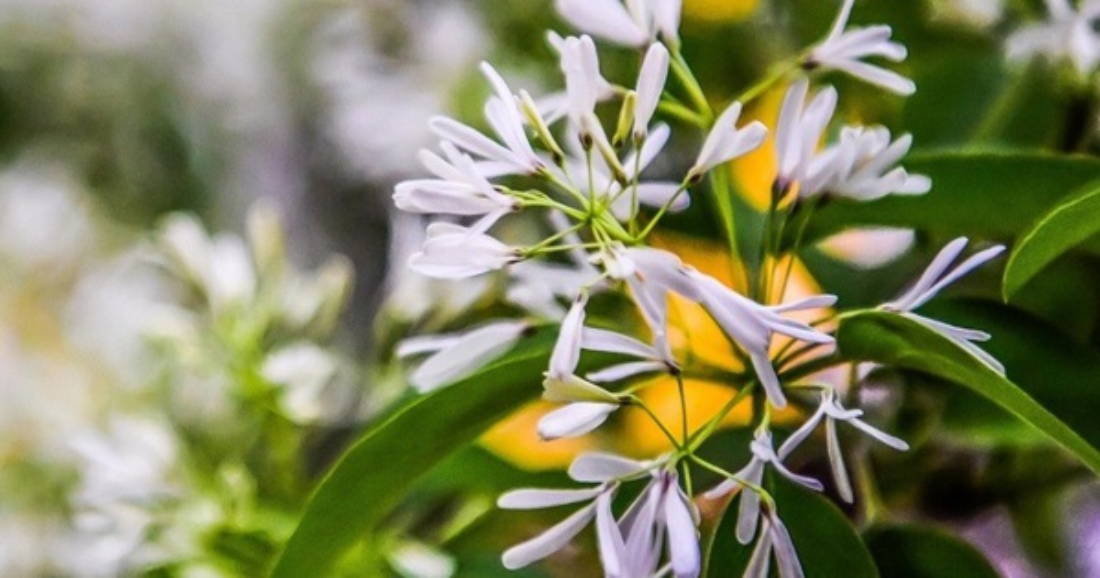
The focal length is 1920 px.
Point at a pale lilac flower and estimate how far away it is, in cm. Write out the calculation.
Position in the image: (758, 327)
Opposite edges: (690, 274), (831, 342)
Apparent size = sqrt((831 - 690)^2 + (342 - 274)^2) = 157 px
Actual size: about 2.0 cm
Depth = focal length * actual size / apparent size = 1920 * 2.0 / 157 = 24.5 cm
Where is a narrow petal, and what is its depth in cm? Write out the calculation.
Position in the image: (545, 498)
Opposite edges: (497, 501), (602, 490)
Apparent size = sqrt((602 - 497)^2 + (501 - 490)^2) = 106 px
Actual size: about 1.4 cm
Depth = focal length * actual size / apparent size = 1920 * 1.4 / 106 = 25.4 cm
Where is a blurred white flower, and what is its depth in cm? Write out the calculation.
Position in the image: (937, 285)
Opposite edges: (939, 252), (992, 369)
Apparent size = sqrt((992 - 939)^2 + (369 - 252)^2) = 128 px
Actual size: about 1.8 cm
Depth = focal length * actual size / apparent size = 1920 * 1.8 / 128 = 27.0 cm
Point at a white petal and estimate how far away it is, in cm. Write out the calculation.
Position in the image: (468, 355)
Opposite edges: (413, 384), (525, 323)
Apparent size = sqrt((525 - 413)^2 + (384 - 323)^2) = 128 px
Actual size: about 1.9 cm
Depth = focal length * actual size / apparent size = 1920 * 1.9 / 128 = 28.5 cm
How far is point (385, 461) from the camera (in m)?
0.280
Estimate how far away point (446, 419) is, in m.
0.277
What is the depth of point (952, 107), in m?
0.366
